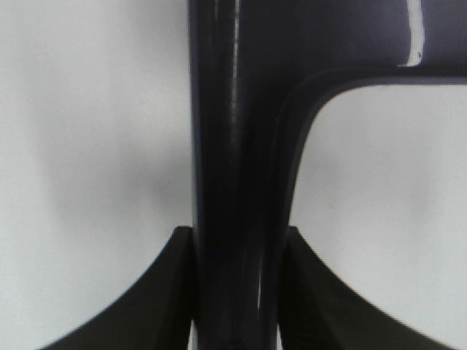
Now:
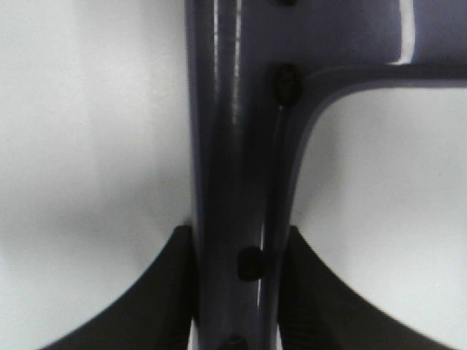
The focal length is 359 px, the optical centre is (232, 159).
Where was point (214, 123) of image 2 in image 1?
moved
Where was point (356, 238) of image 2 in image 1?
[359, 231]
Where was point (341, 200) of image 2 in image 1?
[347, 202]
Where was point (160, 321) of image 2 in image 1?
on the gripper
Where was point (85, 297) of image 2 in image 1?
hidden
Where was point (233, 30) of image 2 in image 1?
moved
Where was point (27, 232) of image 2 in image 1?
[132, 222]
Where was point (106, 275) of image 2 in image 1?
hidden
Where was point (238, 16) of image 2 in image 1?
moved
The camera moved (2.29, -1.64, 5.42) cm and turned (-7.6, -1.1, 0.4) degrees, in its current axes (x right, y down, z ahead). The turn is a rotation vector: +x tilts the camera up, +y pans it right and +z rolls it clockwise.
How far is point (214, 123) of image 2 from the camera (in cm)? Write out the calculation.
Match in image 1: it moved, so can't triangulate
Depth by eye ≈ 11.3 cm
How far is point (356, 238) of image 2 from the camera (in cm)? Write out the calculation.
Match in image 1: (359, 231)
Lens distortion: small
Without the rotation = (359, 231) rotated by (7.6, 1.1, -0.4) degrees = (365, 182)
Shift in y = 182 - 238 = -56 px
Pixels from centre = 182 - 159 = 23 px
Depth = (focal length * move down - pixels from centre * move ahead) / shift = (359 * (-1.64) - 23 * 5.42) / (-56) = (-588.76 - 124.66) / (-56) = -713.42 / (-56) = 12.7 cm
